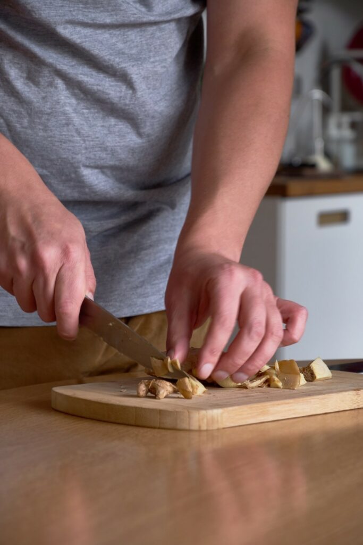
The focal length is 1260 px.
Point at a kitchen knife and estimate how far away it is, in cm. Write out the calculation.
Pixel: (119, 336)
Endpoints: (81, 307), (180, 377)
Size in pixels = √((180 - 81)² + (377 - 307)²) = 121 px
True size ≈ 11.5 cm
Depth = focal length × true size / size in pixels = 1260 × 11.5 / 121 = 119.8 cm
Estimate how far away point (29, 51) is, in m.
1.340
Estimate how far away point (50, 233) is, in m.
1.130
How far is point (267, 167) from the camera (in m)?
1.324
